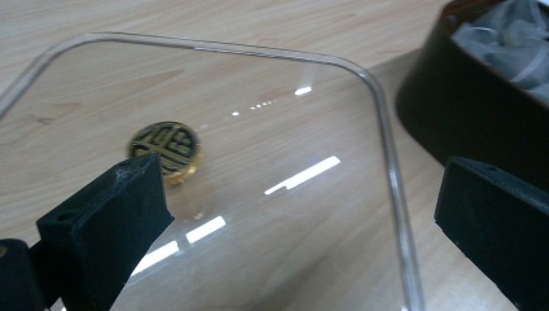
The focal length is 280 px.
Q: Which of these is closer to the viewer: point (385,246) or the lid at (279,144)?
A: Point (385,246).
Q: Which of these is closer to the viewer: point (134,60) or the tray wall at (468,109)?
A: The tray wall at (468,109).
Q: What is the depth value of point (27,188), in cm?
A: Approximately 14.9 centimetres.
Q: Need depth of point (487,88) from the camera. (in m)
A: Approximately 0.136 metres.
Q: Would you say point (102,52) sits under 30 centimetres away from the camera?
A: Yep.
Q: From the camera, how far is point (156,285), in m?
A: Approximately 0.127 metres.
